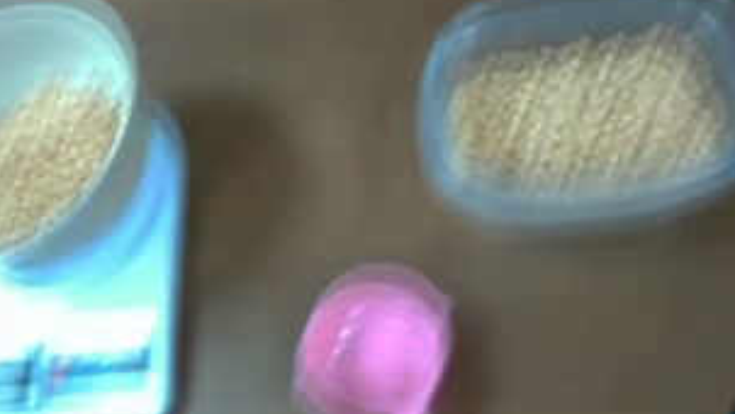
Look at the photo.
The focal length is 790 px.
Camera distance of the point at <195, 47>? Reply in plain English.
The depth is 556 mm.
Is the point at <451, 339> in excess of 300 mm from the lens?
yes
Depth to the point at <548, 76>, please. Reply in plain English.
Roughly 454 mm.
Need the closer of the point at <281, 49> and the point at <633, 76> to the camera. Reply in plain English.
Closer: the point at <633, 76>
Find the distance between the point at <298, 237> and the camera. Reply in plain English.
The camera is 479 mm from the point at <298, 237>.
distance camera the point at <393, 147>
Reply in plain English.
The camera is 492 mm from the point at <393, 147>.
